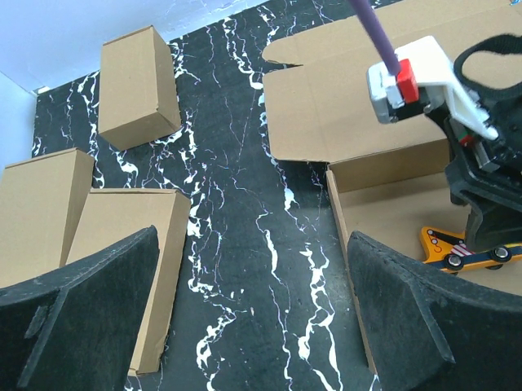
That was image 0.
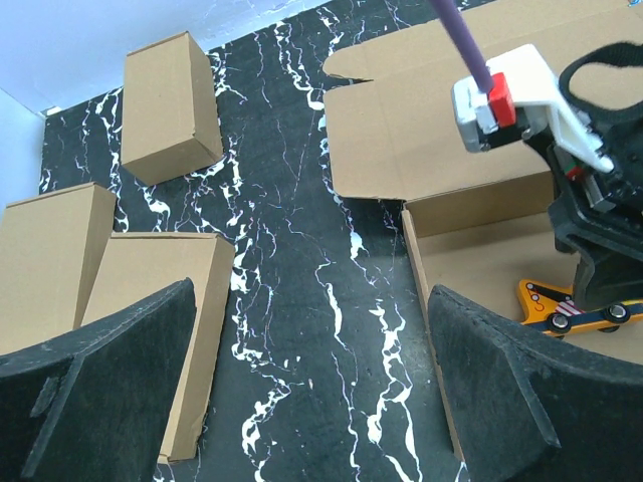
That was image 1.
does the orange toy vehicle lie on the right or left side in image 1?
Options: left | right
right
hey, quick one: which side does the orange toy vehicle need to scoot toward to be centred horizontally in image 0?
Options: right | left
left
